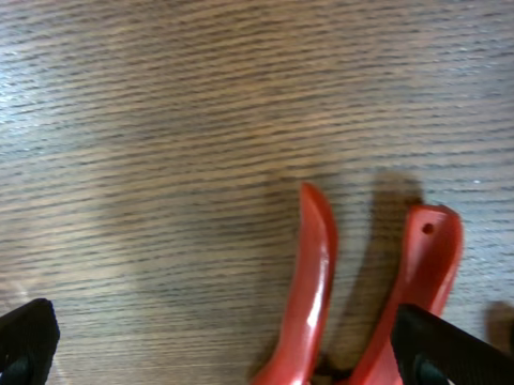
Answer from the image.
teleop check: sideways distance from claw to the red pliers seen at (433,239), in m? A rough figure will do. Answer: 0.06 m right, more or less.
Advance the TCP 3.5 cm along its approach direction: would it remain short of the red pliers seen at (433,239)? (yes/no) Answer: no
